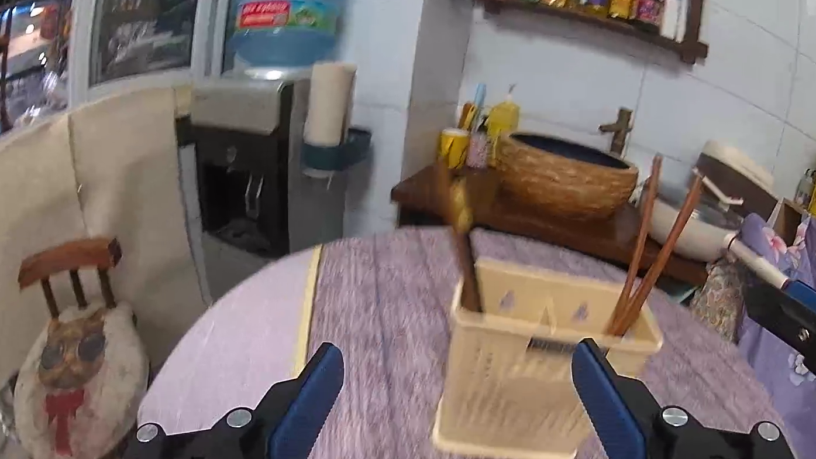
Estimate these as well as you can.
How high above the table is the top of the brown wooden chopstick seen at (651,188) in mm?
Measured up from the table, the highest point of the brown wooden chopstick seen at (651,188) is at 247mm.
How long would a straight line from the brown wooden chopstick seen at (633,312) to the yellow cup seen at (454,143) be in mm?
Measured point to point, the brown wooden chopstick seen at (633,312) and the yellow cup seen at (454,143) are 885mm apart.
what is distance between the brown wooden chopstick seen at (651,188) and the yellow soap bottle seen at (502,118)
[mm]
Straight-line distance, the brown wooden chopstick seen at (651,188) to the yellow soap bottle seen at (502,118): 887mm.
